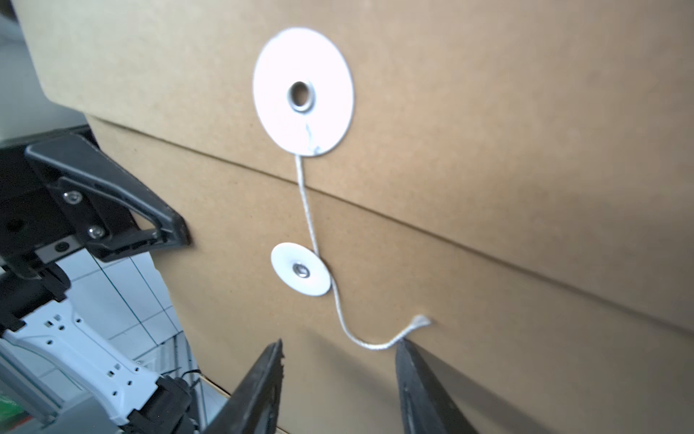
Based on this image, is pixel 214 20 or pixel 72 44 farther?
pixel 72 44

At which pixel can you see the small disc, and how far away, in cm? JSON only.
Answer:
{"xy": [301, 275], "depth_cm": 10.0}

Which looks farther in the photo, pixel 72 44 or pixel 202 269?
pixel 202 269

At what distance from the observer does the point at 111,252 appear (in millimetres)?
148

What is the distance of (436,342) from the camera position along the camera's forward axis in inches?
3.34

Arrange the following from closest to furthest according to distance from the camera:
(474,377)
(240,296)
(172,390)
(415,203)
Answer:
(415,203)
(474,377)
(240,296)
(172,390)

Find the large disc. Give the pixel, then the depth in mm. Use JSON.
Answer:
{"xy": [303, 92], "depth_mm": 63}

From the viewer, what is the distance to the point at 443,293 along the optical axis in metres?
0.07

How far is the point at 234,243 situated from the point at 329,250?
0.172 ft

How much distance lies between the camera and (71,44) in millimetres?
95

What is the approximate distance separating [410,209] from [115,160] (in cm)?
15.5

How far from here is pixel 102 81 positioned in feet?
0.32

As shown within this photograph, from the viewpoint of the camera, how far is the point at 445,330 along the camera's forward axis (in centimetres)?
8.1

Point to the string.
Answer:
[308, 209]

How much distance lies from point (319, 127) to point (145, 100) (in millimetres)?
75

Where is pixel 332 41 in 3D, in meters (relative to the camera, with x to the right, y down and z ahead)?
(-0.001, -0.037, 0.055)

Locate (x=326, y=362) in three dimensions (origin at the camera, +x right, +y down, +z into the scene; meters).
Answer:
(-0.006, 0.072, 0.129)

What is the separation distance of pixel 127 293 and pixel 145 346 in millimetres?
162

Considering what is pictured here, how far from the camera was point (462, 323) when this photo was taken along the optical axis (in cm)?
7.7

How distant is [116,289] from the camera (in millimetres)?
603
